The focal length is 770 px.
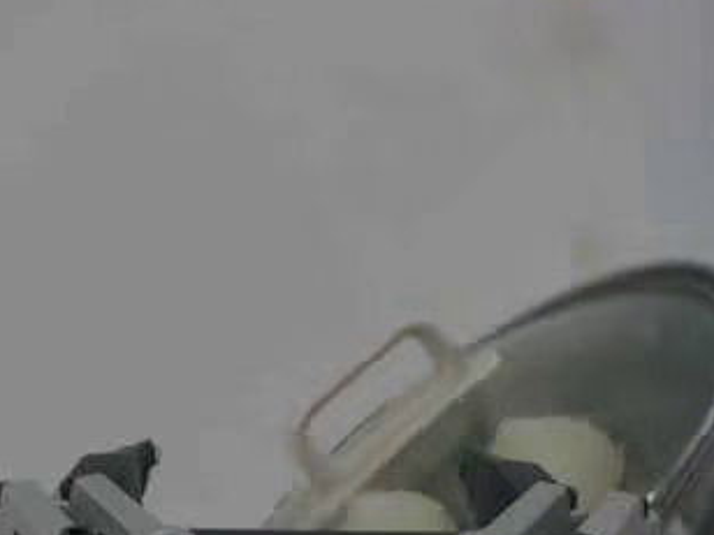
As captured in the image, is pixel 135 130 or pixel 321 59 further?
pixel 321 59

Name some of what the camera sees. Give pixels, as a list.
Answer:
- baozi [557, 452]
- cover [622, 364]

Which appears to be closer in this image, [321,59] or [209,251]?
[209,251]

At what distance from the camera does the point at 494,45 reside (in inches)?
31.24

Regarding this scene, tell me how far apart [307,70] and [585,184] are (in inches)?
11.87

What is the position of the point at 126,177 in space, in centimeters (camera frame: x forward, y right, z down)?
(68.6, -21.4, -8.3)

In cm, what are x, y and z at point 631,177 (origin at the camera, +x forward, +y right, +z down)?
(80.9, 27.6, -9.2)

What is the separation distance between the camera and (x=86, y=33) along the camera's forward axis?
696mm

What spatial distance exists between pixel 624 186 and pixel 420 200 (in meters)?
0.216

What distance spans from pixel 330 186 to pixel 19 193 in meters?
0.288

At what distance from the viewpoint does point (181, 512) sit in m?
0.655

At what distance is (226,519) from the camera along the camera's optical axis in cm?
66.5

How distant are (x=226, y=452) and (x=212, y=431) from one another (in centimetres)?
2.2

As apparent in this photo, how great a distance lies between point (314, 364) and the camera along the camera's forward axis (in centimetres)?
70.6

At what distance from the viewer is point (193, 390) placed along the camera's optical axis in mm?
673

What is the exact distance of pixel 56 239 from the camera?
66.0 cm

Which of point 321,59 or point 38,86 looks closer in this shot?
point 38,86

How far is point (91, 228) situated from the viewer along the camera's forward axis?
0.670 m
